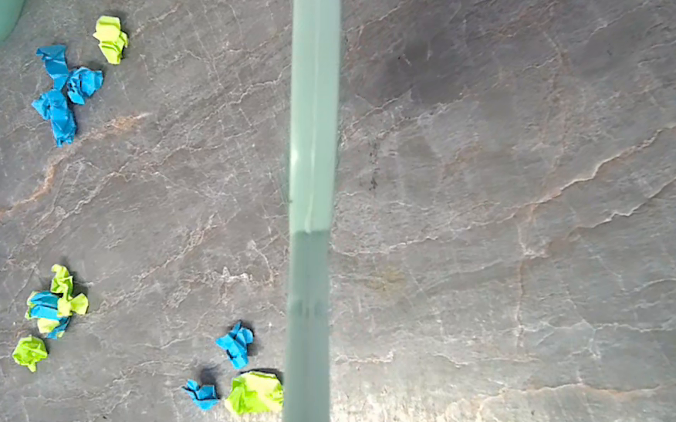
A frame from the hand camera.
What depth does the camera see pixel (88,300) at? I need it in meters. ~0.363 m
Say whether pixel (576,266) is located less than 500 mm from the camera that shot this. yes
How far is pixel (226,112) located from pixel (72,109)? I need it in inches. ~5.1 in
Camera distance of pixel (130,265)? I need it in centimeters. ~34.9 cm
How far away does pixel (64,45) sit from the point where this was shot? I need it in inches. ~14.1 in
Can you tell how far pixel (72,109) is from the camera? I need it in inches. ~14.2 in
